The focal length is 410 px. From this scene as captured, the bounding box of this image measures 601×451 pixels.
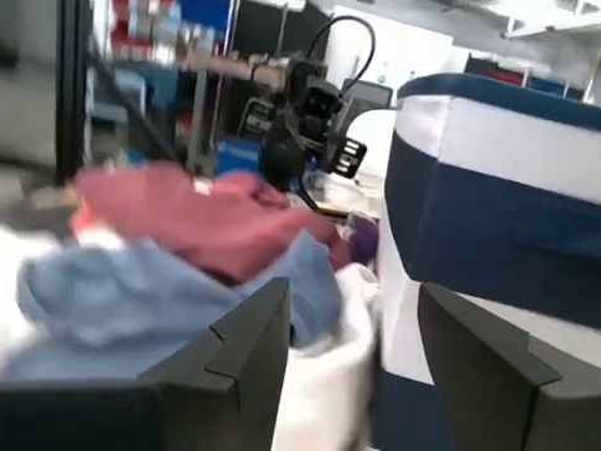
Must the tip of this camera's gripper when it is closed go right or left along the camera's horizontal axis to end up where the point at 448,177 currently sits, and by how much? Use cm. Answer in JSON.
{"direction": "right", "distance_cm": 5.6}

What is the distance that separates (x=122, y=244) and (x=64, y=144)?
0.525m

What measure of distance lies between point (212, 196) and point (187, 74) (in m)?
2.592

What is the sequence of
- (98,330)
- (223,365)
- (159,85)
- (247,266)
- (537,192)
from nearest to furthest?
1. (223,365)
2. (537,192)
3. (98,330)
4. (247,266)
5. (159,85)

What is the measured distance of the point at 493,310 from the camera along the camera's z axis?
21.1 cm

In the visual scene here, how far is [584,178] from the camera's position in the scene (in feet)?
0.581

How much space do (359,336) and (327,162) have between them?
345mm

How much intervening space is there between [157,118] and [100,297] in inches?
100.35

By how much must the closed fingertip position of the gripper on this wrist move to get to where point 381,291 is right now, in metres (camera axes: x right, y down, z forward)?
(0.045, 0.030, 0.191)

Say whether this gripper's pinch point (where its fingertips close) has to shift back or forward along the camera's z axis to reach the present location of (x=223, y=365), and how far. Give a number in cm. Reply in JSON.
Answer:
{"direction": "back", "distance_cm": 4.7}

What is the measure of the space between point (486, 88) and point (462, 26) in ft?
18.482

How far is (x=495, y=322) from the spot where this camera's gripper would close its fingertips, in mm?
38

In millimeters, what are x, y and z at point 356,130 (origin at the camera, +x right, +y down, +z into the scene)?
(246, -414, 1772)

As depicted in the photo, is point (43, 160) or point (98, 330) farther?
point (43, 160)

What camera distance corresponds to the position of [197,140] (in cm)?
262.7

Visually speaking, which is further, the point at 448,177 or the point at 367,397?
the point at 367,397

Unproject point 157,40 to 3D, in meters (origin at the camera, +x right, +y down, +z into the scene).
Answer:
(-0.903, -1.168, 2.597)

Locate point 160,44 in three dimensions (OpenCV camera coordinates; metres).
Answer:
(-0.881, -1.145, 2.599)

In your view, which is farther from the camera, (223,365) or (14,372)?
(14,372)

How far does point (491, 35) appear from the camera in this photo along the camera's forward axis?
16.173ft

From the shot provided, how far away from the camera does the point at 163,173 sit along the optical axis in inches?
13.39

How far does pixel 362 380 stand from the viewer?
0.801ft

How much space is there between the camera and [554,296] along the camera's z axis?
20.1 centimetres

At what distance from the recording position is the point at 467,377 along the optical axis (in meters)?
0.077

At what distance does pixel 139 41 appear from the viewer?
8.538ft

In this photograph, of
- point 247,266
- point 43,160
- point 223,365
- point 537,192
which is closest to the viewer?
point 223,365

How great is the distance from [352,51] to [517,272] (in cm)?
498.4
